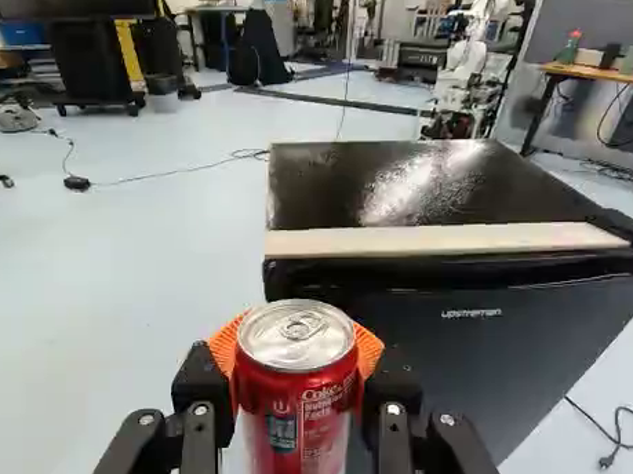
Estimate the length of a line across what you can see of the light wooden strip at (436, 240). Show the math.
True span ≈ 42.2 cm
Opposite edges: (265, 245), (615, 235)
Span in pixels = √((615 - 265)² + (245 - 235)²) = 350 px
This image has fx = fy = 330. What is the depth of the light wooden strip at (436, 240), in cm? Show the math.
Distance from the camera = focal length · true span / span in pixels = 330 · 42.2 / 350 = 39.8 cm
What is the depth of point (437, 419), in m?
0.123
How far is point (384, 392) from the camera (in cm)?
13.7
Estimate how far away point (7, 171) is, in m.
2.540
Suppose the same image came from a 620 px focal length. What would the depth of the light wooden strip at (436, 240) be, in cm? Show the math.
Distance from the camera = focal length · true span / span in pixels = 620 · 42.2 / 350 = 74.8 cm
